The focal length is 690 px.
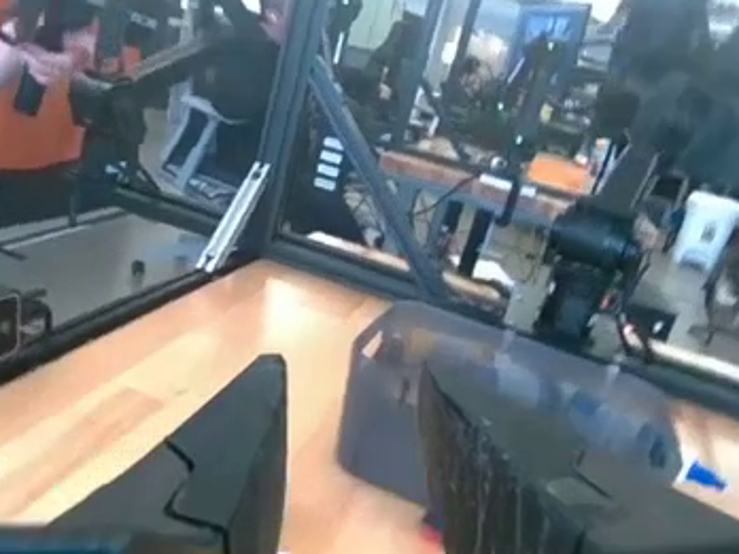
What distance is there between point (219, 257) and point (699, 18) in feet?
1.567

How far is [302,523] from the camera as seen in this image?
0.368 m

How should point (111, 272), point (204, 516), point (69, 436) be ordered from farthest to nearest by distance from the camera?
point (111, 272), point (69, 436), point (204, 516)

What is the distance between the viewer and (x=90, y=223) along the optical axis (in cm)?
339.0

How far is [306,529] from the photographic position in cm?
36.5

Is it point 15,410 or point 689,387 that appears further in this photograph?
point 689,387

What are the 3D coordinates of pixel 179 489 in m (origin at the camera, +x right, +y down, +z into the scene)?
(-0.018, 0.020, 0.063)

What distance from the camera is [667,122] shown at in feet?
1.789

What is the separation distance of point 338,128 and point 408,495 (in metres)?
0.454

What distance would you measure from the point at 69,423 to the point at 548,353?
30.9cm

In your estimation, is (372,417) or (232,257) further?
(232,257)

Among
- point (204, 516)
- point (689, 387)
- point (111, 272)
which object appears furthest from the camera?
point (111, 272)

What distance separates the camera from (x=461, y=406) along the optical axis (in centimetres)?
8.8

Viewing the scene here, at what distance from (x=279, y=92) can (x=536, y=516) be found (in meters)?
0.740

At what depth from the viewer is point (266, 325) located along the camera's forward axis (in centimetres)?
61.3

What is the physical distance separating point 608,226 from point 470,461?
642 millimetres

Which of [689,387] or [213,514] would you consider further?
[689,387]

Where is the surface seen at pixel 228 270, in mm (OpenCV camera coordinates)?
(-155, -7, 728)

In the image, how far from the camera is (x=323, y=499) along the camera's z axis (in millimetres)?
394

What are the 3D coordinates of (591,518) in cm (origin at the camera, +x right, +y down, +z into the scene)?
(1.9, 2.2, 6.3)

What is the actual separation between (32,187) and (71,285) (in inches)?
25.76

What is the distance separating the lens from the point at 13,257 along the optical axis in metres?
2.715

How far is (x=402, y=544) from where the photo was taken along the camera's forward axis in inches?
14.80
